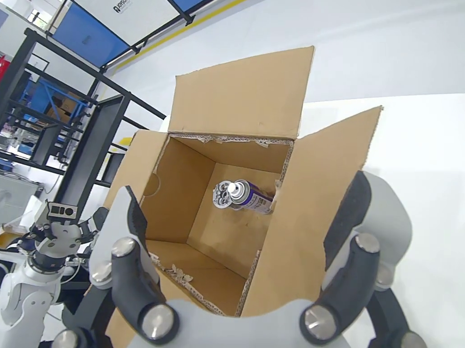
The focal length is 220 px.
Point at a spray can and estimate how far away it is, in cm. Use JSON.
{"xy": [245, 194], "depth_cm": 35.3}
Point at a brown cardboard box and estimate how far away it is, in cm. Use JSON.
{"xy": [235, 120], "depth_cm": 33.1}
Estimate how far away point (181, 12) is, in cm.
252.9
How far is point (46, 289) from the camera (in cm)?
42.1
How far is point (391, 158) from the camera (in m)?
0.342
